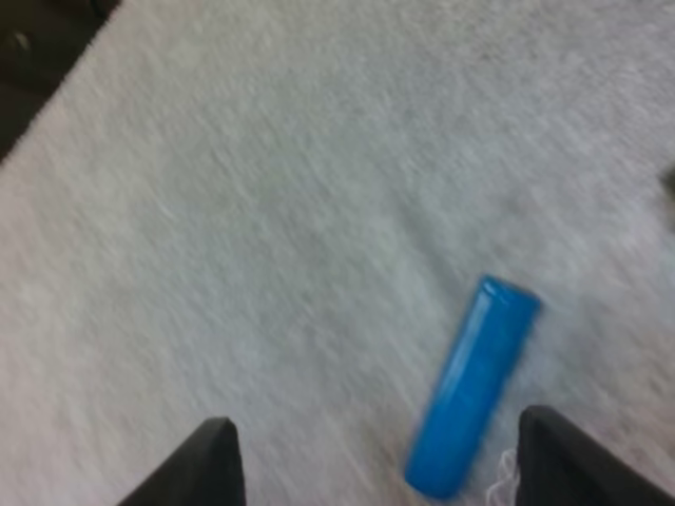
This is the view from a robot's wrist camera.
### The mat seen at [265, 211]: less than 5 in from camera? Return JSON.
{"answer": false}

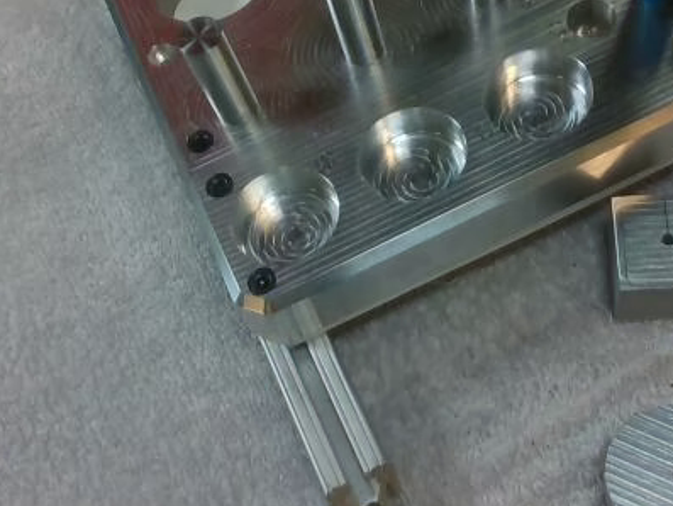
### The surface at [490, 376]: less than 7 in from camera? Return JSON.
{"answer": false}

